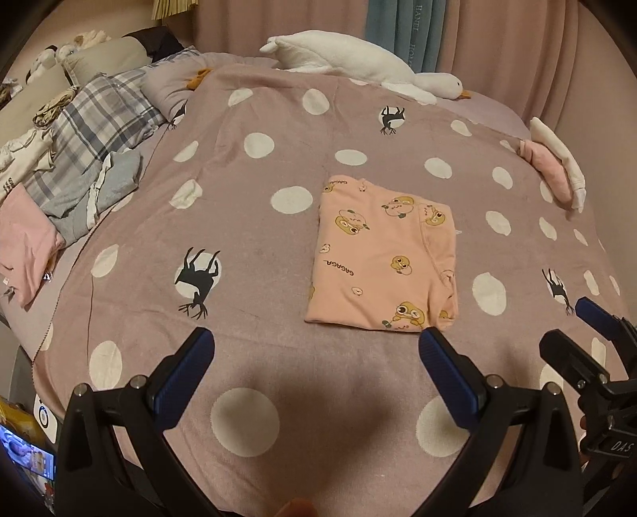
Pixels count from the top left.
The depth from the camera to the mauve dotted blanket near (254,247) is 32.3 cm.
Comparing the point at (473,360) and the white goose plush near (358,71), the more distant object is the white goose plush near (358,71).
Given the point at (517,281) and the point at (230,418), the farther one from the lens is the point at (517,281).
